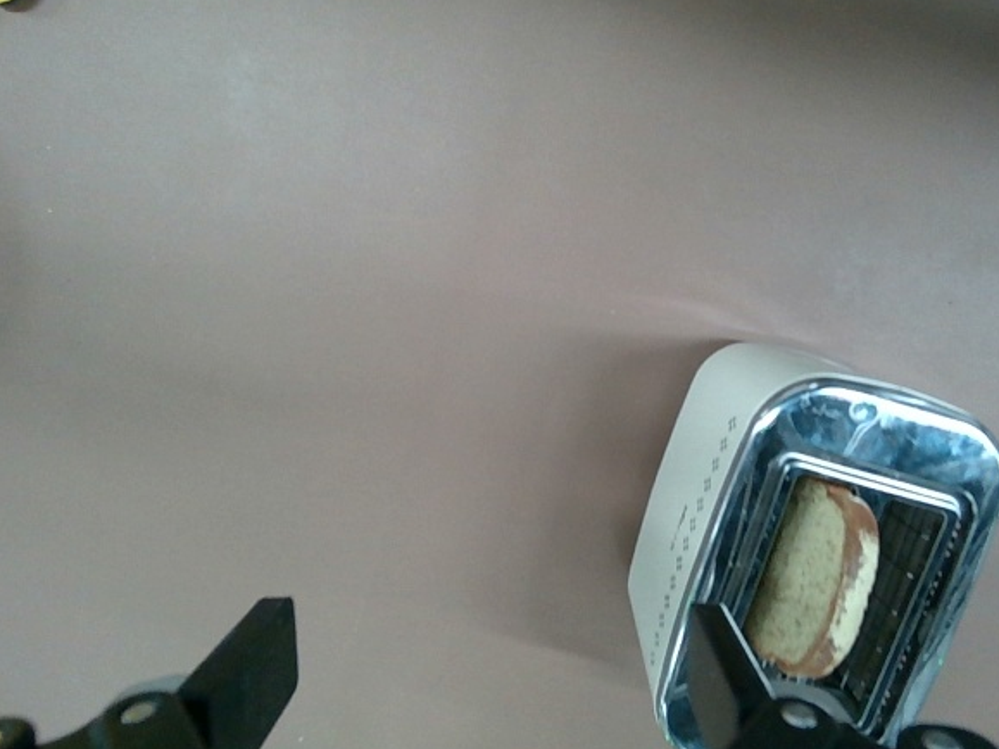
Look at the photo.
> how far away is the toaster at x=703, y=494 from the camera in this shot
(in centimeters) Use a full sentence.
The distance from the camera to the toaster at x=703, y=494 is 40.2 cm.
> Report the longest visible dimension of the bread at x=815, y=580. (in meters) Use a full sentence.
End to end, the bread at x=815, y=580 spans about 0.102 m.
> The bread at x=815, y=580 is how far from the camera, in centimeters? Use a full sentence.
Seen from the camera, the bread at x=815, y=580 lies at a depth of 35.0 cm.
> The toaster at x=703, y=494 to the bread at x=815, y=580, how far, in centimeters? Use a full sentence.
Between the toaster at x=703, y=494 and the bread at x=815, y=580, the distance is 7.9 cm.
